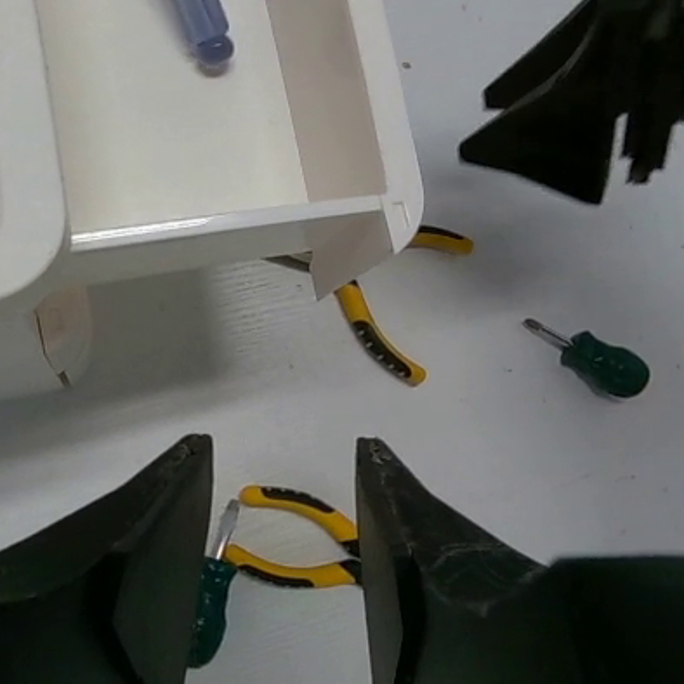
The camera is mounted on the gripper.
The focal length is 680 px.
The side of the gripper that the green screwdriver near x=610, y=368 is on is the right.
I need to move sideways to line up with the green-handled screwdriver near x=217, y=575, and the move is 46 millimeters left.
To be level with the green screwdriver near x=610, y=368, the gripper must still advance 228 millimeters.
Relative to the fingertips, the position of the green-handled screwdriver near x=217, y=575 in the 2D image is lower.
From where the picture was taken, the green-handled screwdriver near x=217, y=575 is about 391 millimeters away.
